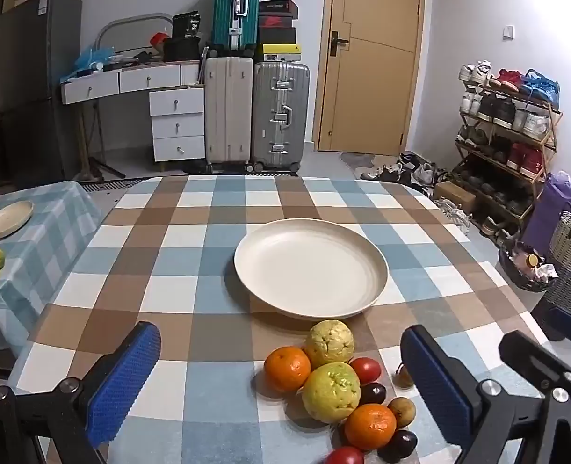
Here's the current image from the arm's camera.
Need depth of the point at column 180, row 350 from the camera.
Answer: around 0.30 m
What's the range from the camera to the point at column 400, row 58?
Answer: around 2.34 m
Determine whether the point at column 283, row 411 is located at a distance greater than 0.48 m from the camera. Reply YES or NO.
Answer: NO
